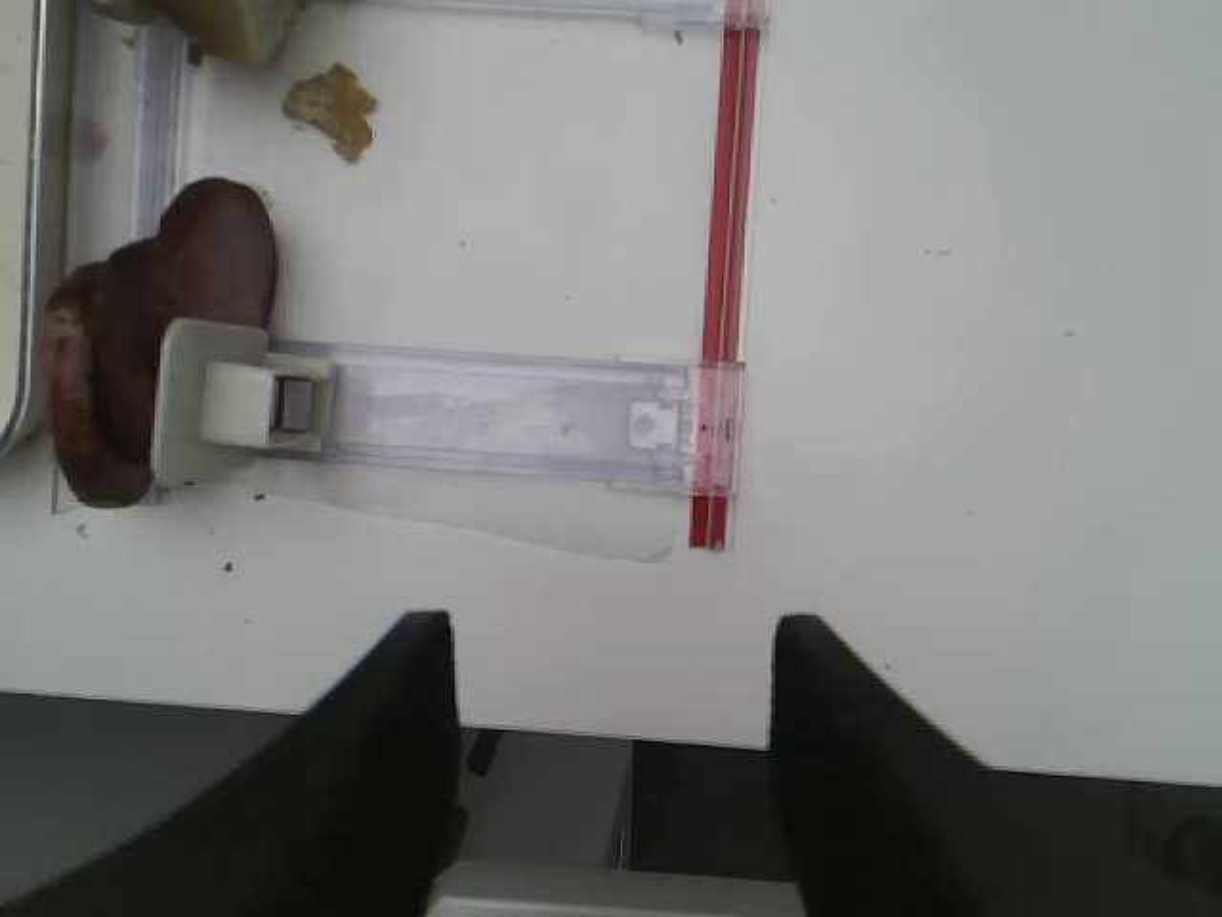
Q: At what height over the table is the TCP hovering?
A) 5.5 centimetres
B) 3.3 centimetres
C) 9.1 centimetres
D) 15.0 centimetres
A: D) 15.0 centimetres
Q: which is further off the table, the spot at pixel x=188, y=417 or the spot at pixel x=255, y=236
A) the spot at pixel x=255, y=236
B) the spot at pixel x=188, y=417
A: B) the spot at pixel x=188, y=417
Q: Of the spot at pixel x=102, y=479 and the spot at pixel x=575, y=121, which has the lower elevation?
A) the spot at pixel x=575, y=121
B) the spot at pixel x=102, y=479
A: A) the spot at pixel x=575, y=121
